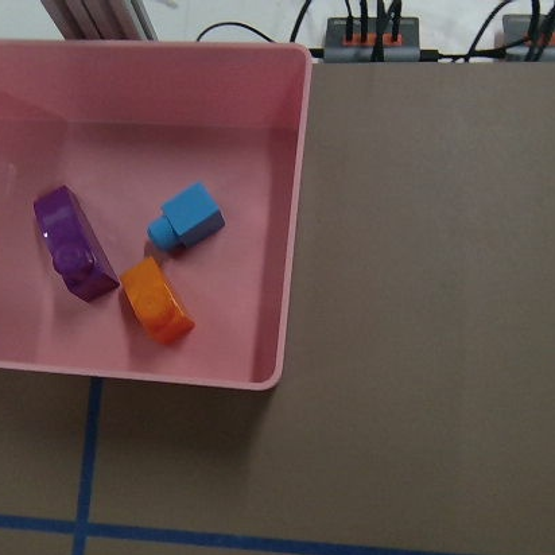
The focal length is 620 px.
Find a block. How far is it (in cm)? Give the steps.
Position in the image: (158, 309)
Edge pixels: (133, 269), (177, 338)
Apparent size = √((177 - 133)² + (338 - 269)²) = 82 px
True size ≈ 6.4 cm
Distance from the camera = focal length · true size / apparent size = 620 · 6.4 / 82 = 48.4 cm
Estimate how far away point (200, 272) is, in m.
0.508
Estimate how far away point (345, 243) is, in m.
0.499
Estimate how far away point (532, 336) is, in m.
0.470
